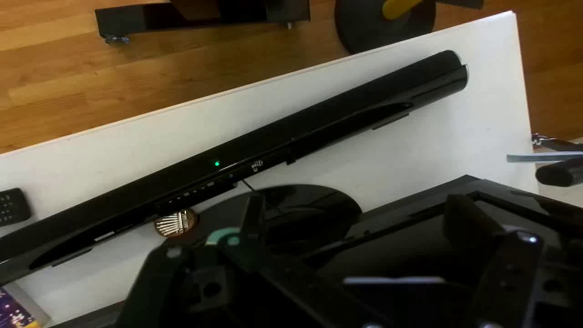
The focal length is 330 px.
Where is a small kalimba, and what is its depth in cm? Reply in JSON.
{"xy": [175, 223], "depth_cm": 55.5}
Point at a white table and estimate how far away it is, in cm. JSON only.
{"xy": [491, 114], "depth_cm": 60.7}
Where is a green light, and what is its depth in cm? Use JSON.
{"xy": [217, 164], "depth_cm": 50.8}
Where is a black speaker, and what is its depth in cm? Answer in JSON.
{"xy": [273, 136], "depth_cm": 51.4}
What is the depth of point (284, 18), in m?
1.02
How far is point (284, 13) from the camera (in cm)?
102.0
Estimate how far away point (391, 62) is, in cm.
56.9
